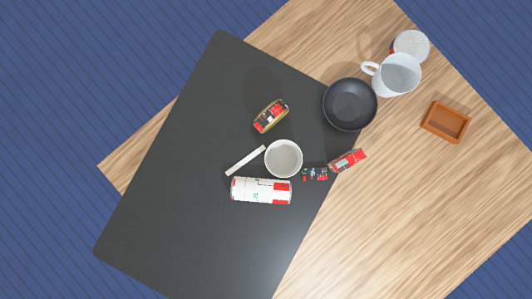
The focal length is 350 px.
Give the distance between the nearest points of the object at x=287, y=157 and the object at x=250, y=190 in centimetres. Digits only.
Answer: 1
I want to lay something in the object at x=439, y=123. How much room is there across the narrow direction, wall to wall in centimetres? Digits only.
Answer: 5
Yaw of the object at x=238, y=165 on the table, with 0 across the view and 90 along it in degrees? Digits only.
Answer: 36
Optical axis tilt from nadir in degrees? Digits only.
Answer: 3
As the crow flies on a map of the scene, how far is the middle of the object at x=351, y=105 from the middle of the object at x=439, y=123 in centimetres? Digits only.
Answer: 23
